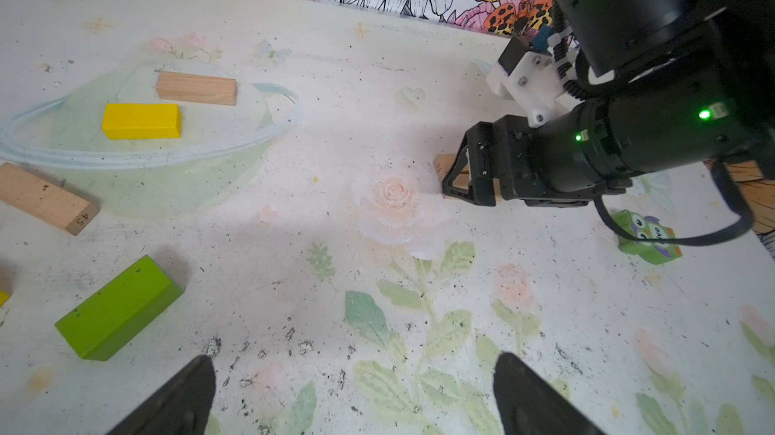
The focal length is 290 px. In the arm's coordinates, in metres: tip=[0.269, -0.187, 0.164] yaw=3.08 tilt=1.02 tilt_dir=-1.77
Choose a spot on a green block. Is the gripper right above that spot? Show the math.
Green block: at (111, 316)
Spot straight below the gripper: (310, 384)
Offset right in the image ≈ -0.134 m
Offset up in the image ≈ 0.036 m
Image right, in the arm's axes = (cos(yaw), sin(yaw)) = (cos(3.08), sin(3.08)) = (-0.998, 0.062)
Image up, in the arm's axes = (-sin(yaw), cos(yaw)) = (-0.062, -0.998)
Move = offset right × image right + offset up × image up = -0.134 × (-0.998, 0.062) + 0.036 × (-0.062, -0.998) = (0.132, -0.044) m
Goal = tip + move = (0.269, -0.187) + (0.132, -0.044) = (0.401, -0.231) m
Length of the move = √(0.132² + (-0.044)²) = 0.139 m
Lined up (within 0.02 m)? 0.139 ≥ 0.02, so no
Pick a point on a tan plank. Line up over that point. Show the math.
Tan plank: at (20, 188)
Spot straight below the gripper: (310, 384)
Offset right in the image ≈ -0.236 m
Offset up in the image ≈ 0.124 m
Image right, in the arm's axes = (cos(yaw), sin(yaw)) = (cos(3.08), sin(3.08)) = (-0.998, 0.062)
Image up, in the arm's axes = (-sin(yaw), cos(yaw)) = (-0.062, -0.998)
Move = offset right × image right + offset up × image up = -0.236 × (-0.998, 0.062) + 0.124 × (-0.062, -0.998) = (0.228, -0.138) m
Goal = tip + move = (0.269, -0.187) + (0.228, -0.138) = (0.497, -0.325) m
Length of the move = √(0.228² + (-0.138)²) = 0.267 m
Lined up before the move (within 0.02 m)? 0.267 ≥ 0.02, so no
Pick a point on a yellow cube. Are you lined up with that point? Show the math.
Yellow cube: at (131, 121)
Spot straight below the gripper: (310, 384)
Offset right in the image ≈ -0.184 m
Offset up in the image ≈ 0.202 m
Image right, in the arm's axes = (cos(yaw), sin(yaw)) = (cos(3.08), sin(3.08)) = (-0.998, 0.062)
Image up, in the arm's axes = (-sin(yaw), cos(yaw)) = (-0.062, -0.998)
Move = offset right × image right + offset up × image up = -0.184 × (-0.998, 0.062) + 0.202 × (-0.062, -0.998) = (0.171, -0.213) m
Goal = tip + move = (0.269, -0.187) + (0.171, -0.213) = (0.440, -0.400) m
Length of the move = √(0.171² + (-0.213)²) = 0.273 m
Lined up (within 0.02 m)? 0.273 ≥ 0.02, so no
